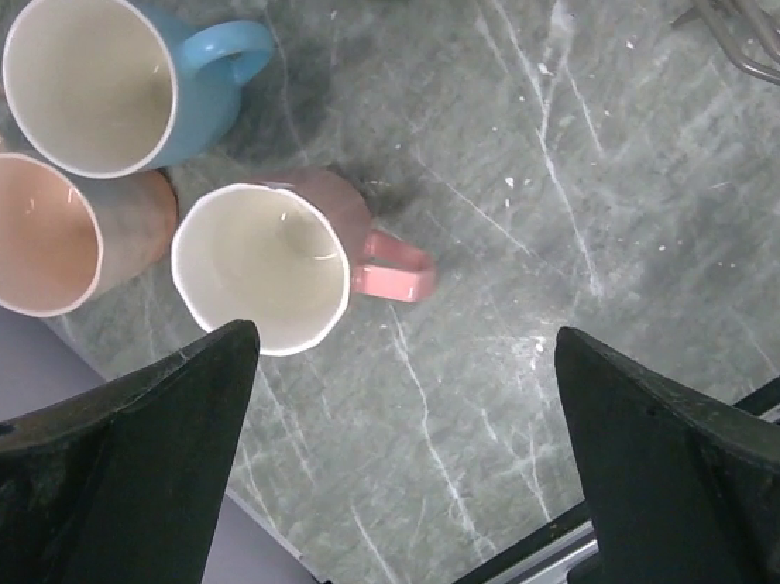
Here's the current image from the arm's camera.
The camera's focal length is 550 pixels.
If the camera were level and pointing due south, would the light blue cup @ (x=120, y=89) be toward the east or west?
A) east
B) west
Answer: A) east
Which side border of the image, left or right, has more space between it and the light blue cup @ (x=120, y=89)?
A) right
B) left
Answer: A) right
